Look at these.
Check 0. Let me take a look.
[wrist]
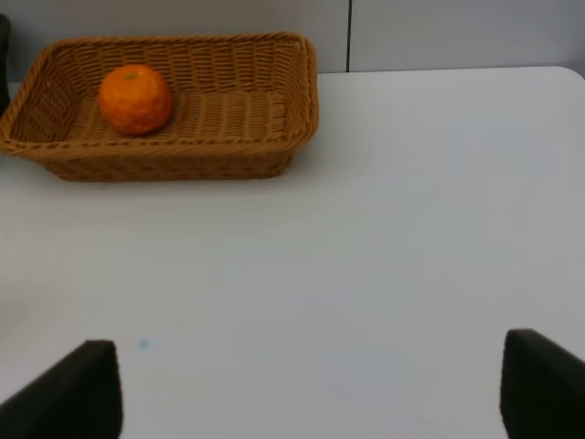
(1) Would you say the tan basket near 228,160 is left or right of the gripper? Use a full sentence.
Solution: The lateral correction needed for the tan basket near 228,160 is to the left.
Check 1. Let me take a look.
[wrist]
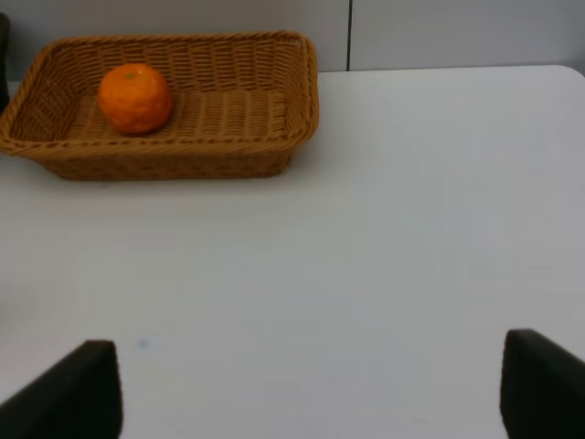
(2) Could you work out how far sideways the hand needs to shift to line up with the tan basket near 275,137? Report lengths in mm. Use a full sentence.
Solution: Lining my fingers up with the tan basket near 275,137 takes a sideways move of 17 mm left.
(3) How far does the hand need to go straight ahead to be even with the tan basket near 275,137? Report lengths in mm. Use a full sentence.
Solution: Counting only the direction the gripper points, the tan basket near 275,137 is ahead of the jaw tips by 381 mm.
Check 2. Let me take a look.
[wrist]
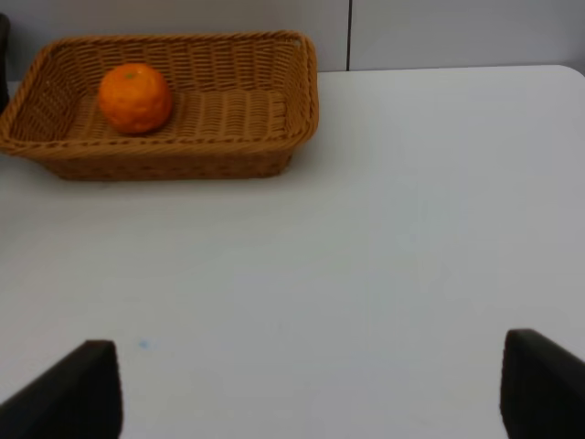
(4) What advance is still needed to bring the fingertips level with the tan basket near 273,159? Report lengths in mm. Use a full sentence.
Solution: The approach depth from the fingertips to the tan basket near 273,159 is about 401 mm.
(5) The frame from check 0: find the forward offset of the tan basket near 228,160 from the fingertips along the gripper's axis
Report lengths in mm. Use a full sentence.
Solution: The forward distance from the fingertips along the tool axis to the tan basket near 228,160 is 397 mm.
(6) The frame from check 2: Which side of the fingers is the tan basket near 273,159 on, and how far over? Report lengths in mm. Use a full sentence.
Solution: Taken left-right from the claw, the tan basket near 273,159 is located 19 mm left.
